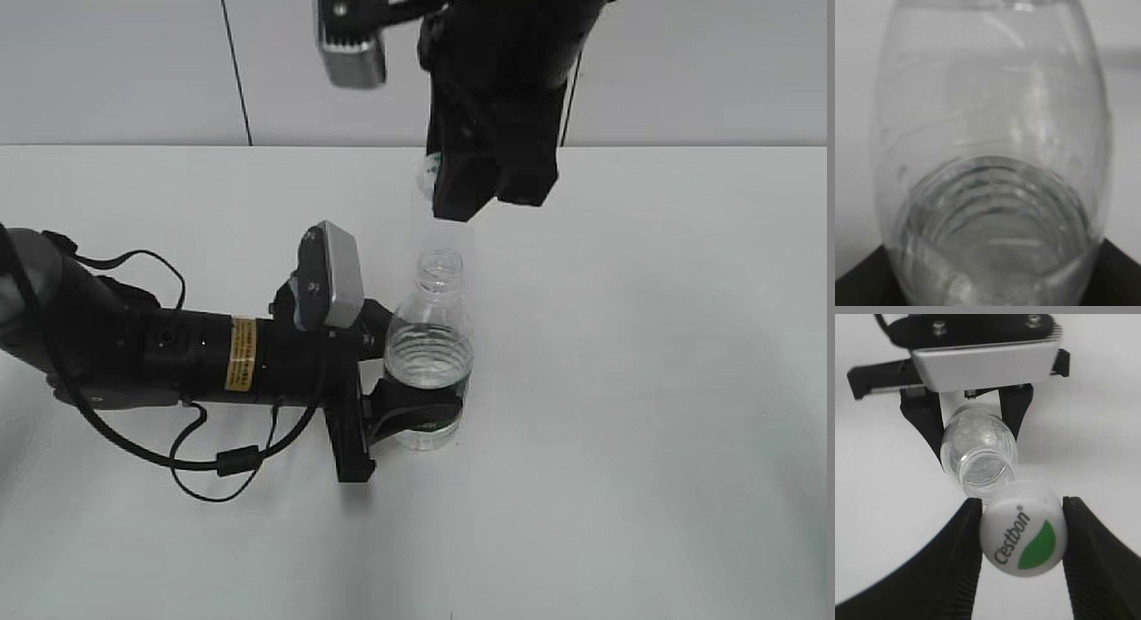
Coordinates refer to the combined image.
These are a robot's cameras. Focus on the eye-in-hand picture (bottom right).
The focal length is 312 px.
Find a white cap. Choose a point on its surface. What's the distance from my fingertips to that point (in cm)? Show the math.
Where the fingertips would meet: pixel (1023, 521), depth ~ 12.1 cm
White cap: pixel (1023, 534), depth ~ 10.5 cm
Forward = object depth - fingertip depth = 10.5 - 12.1 = -1.6 cm
Right of the fingertips ~ 0.0 cm
Down from the fingertips ~ 0.1 cm
Distance = sqrt(forward**2 + right**2 + down**2) = sqrt((-1.6)**2 + 0.0**2 + 0.1**2) = 1.6 cm
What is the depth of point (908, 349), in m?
0.136
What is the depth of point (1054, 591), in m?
0.374
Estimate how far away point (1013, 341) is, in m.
0.144
